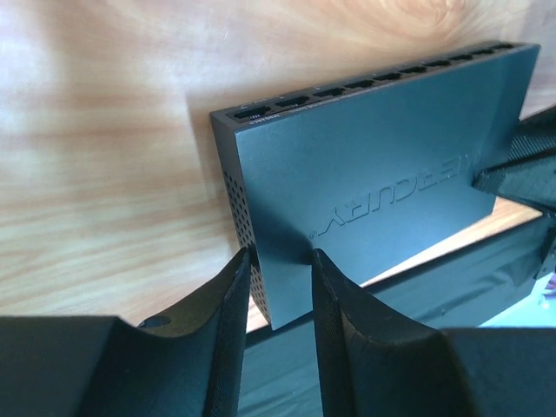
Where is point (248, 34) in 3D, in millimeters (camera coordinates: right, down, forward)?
(-12, -61, 117)

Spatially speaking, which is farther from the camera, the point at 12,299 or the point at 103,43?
the point at 12,299

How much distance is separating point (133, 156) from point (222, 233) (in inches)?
2.00

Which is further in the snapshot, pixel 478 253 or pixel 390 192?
pixel 478 253

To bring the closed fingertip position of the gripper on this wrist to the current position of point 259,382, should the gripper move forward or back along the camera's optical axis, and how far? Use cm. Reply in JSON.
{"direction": "forward", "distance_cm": 6.3}

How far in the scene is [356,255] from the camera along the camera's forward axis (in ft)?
0.537

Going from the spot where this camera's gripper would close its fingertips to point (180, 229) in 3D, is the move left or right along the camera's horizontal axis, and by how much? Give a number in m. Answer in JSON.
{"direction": "left", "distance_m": 0.042}

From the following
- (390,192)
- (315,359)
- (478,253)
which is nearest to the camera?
(390,192)

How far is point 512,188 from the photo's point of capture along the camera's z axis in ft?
0.576

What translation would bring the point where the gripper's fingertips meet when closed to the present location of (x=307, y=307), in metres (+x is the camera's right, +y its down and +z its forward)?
(0.012, 0.026, 0.014)

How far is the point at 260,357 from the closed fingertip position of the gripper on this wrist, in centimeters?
8.7

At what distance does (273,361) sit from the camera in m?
0.210

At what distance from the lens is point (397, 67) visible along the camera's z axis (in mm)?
150

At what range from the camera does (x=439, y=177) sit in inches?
6.64

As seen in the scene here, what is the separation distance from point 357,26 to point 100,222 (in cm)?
12.5

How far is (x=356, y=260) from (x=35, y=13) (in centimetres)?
14.8

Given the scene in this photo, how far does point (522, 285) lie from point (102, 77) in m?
0.425

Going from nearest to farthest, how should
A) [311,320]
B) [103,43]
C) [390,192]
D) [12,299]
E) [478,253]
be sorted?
[103,43] < [12,299] < [390,192] < [311,320] < [478,253]

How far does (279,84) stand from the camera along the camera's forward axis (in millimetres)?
131

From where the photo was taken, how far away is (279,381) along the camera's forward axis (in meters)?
0.222

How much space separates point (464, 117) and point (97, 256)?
0.170 m

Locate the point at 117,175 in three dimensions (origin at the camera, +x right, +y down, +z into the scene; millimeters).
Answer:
(-58, -13, 118)

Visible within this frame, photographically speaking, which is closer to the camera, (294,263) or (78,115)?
(78,115)

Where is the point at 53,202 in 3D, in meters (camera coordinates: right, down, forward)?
(-0.077, -0.003, 0.112)

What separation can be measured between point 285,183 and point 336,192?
0.084 ft

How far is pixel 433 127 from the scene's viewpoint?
15.0cm

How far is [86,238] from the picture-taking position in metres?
0.123
